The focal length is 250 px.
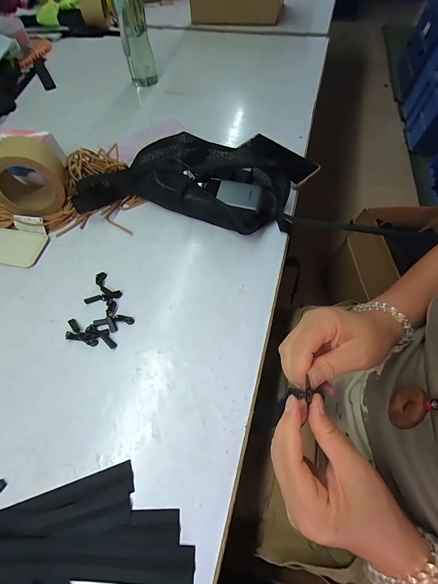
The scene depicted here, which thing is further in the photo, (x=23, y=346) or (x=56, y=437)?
(x=23, y=346)

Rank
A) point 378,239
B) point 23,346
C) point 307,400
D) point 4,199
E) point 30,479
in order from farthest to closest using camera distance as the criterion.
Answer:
point 378,239 > point 4,199 > point 23,346 > point 30,479 > point 307,400

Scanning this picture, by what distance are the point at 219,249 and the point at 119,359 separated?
226mm

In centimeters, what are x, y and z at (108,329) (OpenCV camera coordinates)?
(-15.9, 5.4, 34.5)

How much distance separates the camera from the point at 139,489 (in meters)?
0.27

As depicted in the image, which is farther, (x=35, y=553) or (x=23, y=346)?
(x=23, y=346)

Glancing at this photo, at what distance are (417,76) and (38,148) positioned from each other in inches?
103.27

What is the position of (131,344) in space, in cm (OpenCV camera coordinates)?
(-12.3, 7.4, 33.7)

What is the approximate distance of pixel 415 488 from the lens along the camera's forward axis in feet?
0.74

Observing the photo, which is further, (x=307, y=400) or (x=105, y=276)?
(x=105, y=276)

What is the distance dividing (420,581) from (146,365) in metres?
0.30

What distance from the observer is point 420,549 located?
187mm

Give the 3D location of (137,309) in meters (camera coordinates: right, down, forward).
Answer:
(-0.123, 0.026, 0.362)

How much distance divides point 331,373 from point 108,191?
44.1cm

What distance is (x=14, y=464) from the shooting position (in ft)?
0.90

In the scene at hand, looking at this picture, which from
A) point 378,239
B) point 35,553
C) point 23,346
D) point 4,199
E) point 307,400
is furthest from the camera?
point 378,239

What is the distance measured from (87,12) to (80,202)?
2.774ft

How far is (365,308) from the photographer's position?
0.29m

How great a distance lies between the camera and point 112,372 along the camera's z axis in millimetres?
319

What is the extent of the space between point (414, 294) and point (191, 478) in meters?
0.32

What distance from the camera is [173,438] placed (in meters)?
0.29

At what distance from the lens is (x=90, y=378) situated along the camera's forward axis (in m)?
0.32

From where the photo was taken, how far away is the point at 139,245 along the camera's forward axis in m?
0.41
